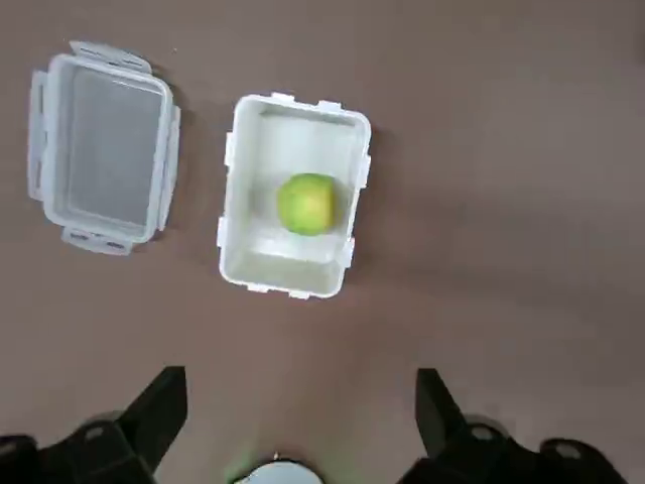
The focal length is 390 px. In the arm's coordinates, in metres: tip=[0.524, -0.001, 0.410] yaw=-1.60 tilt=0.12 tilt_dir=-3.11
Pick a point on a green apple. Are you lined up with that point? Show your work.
Green apple: at (307, 205)
Spot straight below the gripper: (320, 220)
Gap right in the picture ≈ -0.015 m
Gap up in the picture ≈ 0.020 m
Picture right, in the arm's axes = (cos(yaw), sin(yaw)) = (cos(-1.60), sin(-1.60)) = (-0.029, -1.000)
Picture up, in the arm's axes = (-sin(yaw), cos(yaw)) = (1.000, -0.029)
Move = gap right × picture right + gap up × picture up = -0.015 × (-0.029, -1.000) + 0.020 × (1.000, -0.029) = (0.020, 0.014) m
New position = tip + move = (0.524, -0.001) + (0.020, 0.014) = (0.544, 0.013) m
Length of the move = √(0.020² + 0.014²) = 0.024 m
Lined up (within 0.02 m)? 0.024 ≥ 0.02, so no
